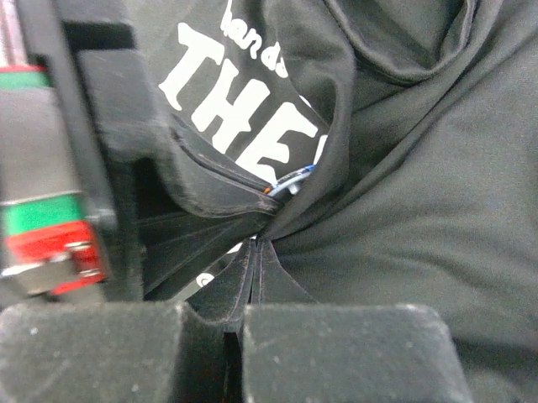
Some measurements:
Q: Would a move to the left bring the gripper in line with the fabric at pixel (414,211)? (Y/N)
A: N
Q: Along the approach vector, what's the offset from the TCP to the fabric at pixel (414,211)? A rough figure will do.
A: 1 cm
